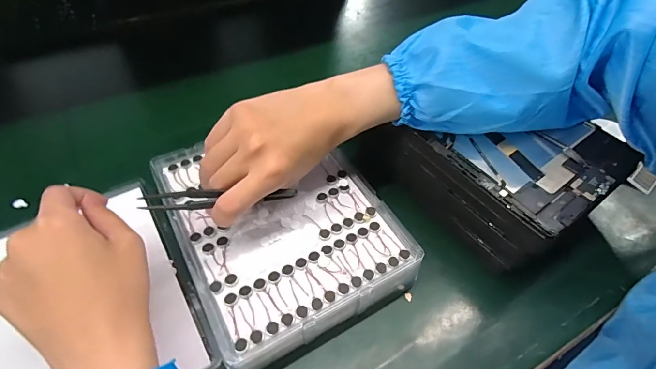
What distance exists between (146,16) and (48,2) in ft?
0.518

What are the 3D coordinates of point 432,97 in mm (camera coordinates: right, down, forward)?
(86, -71, 305)

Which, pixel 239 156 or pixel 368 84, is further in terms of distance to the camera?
pixel 368 84

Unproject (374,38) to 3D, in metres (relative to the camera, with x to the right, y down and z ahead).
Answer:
(0.077, -0.240, 0.619)

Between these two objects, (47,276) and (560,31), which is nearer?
(47,276)

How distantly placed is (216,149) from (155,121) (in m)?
0.229

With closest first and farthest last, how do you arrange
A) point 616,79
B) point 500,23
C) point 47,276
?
point 47,276 < point 616,79 < point 500,23

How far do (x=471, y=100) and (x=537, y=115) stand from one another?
0.214ft

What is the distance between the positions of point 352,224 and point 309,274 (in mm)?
60

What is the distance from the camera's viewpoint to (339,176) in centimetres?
36.3

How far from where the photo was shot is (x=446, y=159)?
1.061ft

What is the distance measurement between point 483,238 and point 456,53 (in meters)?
0.161

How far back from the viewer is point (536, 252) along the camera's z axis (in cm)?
28.6

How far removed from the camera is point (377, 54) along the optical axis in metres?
0.593

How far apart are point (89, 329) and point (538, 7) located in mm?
414

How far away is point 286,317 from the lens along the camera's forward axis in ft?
0.902

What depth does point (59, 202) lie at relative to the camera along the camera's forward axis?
25.6 cm

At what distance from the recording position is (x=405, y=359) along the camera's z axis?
0.961ft

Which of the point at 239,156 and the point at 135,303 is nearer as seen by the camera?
the point at 135,303

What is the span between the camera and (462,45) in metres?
0.303

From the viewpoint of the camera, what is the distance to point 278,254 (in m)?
0.310

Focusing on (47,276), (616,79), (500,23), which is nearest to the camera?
(47,276)

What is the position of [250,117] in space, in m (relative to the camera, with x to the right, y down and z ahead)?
(-0.058, -0.050, 0.285)
